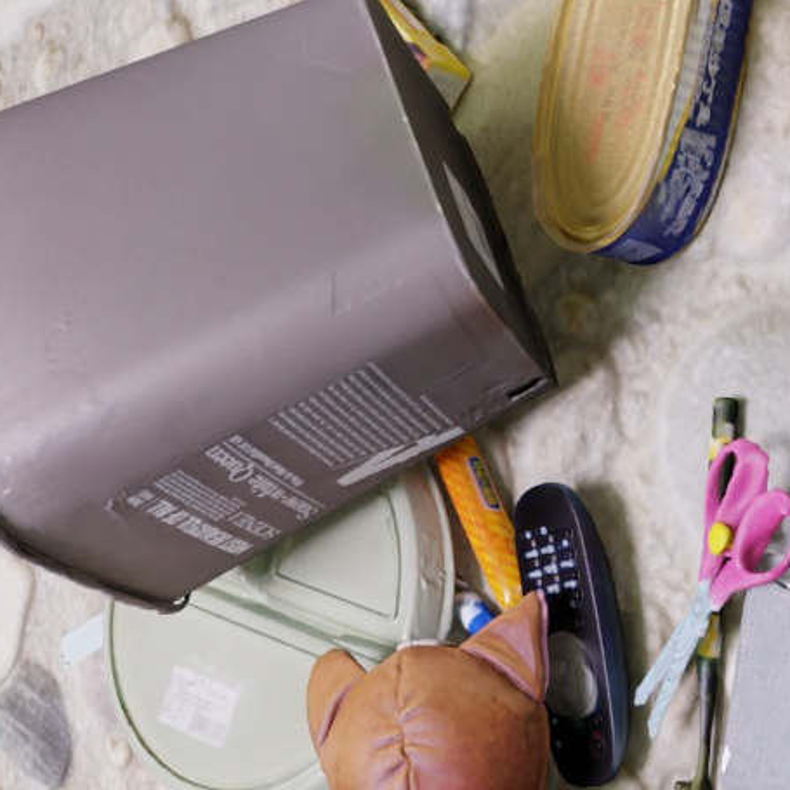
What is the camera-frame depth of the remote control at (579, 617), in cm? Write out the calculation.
Edges: (550, 482), (604, 786)
True span across the view ≈ 13.7 cm
Apparent span = √((604 - 550)² + (786 - 482)²) = 309 px
Focal length ≈ 1590 px
Distance from the camera = focal length · true span / apparent span = 1590 · 13.7 / 309 = 70.5 cm
